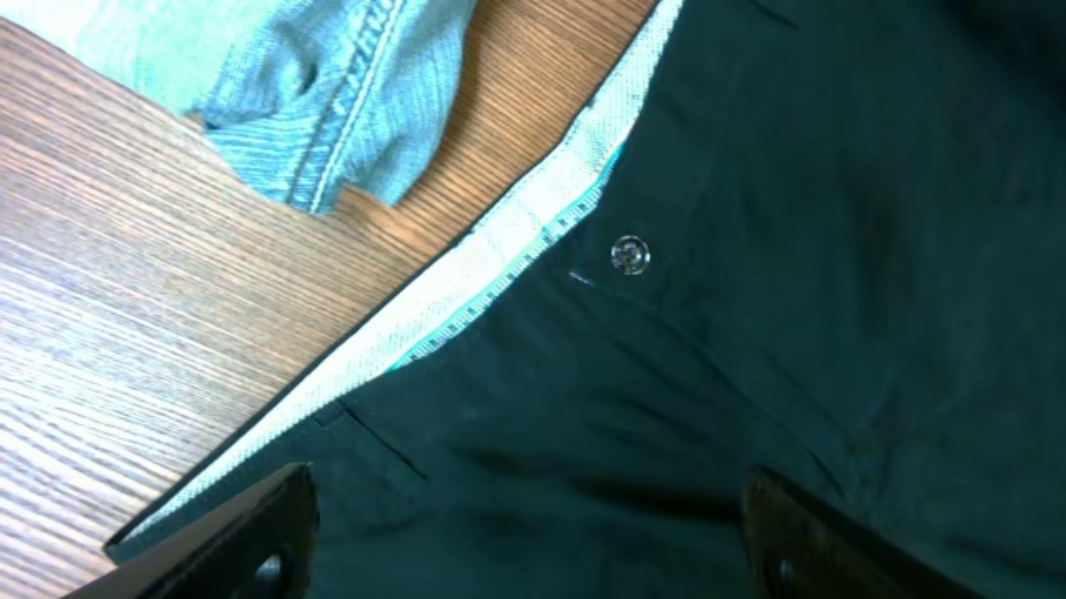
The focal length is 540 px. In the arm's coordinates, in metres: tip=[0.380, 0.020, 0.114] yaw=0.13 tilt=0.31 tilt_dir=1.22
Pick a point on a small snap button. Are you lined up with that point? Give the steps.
Small snap button: pixel (630, 257)
Going straight down, the gripper lands at: (486, 328)
Gap right in the picture ≈ 0.058 m
Gap up in the picture ≈ 0.029 m
Picture right, in the arm's axes = (cos(yaw), sin(yaw)) = (cos(0.13), sin(0.13)) = (0.992, 0.130)
Picture up, in the arm's axes = (-sin(yaw), cos(yaw)) = (-0.130, 0.992)
Move = gap right × picture right + gap up × picture up = 0.058 × (0.992, 0.130) + 0.029 × (-0.130, 0.992) = (0.054, 0.036) m
New position = tip + move = (0.380, 0.020) + (0.054, 0.036) = (0.434, 0.056) m
Length of the move = √(0.054² + 0.036²) = 0.065 m
Lined up (within 0.02 m)? 0.065 ≥ 0.02, so no
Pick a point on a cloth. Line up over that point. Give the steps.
Cloth: pixel (317, 80)
Going straight down, the gripper lands at: (486, 328)
Gap right in the picture ≈ -0.051 m
Gap up in the picture ≈ 0.084 m
Picture right, in the arm's axes = (cos(yaw), sin(yaw)) = (cos(0.13), sin(0.13)) = (0.992, 0.130)
Picture up, in the arm's axes = (-sin(yaw), cos(yaw)) = (-0.130, 0.992)
Move = gap right × picture right + gap up × picture up = -0.051 × (0.992, 0.130) + 0.084 × (-0.130, 0.992) = (-0.062, 0.077) m
New position = tip + move = (0.380, 0.020) + (-0.062, 0.077) = (0.318, 0.097) m
Length of the move = √((-0.062)² + 0.077²) = 0.099 m
Lined up already (within 0.02 m)? 0.099 ≥ 0.02, so no
